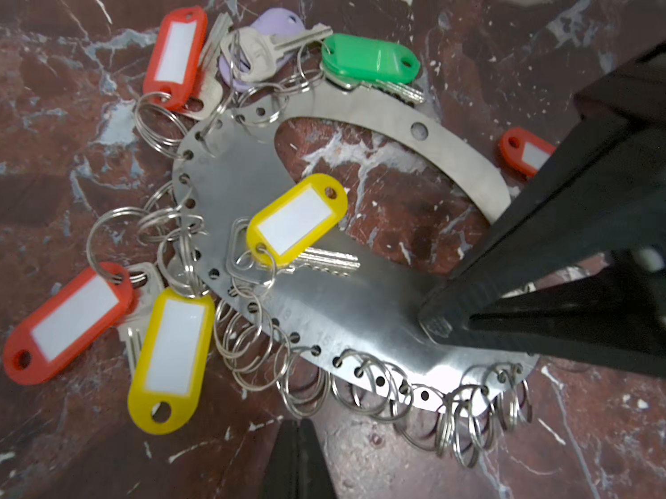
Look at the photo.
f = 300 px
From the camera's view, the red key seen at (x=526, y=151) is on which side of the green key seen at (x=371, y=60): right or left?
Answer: right
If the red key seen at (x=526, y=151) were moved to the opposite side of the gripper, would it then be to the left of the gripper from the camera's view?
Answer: yes
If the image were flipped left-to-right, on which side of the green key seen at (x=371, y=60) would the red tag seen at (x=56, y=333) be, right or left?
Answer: right
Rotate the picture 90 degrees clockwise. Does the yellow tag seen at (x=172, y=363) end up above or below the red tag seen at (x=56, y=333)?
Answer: below
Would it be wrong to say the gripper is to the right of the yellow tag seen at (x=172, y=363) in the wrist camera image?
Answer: no
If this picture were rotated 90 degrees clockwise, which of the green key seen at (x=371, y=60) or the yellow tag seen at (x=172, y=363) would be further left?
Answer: the yellow tag
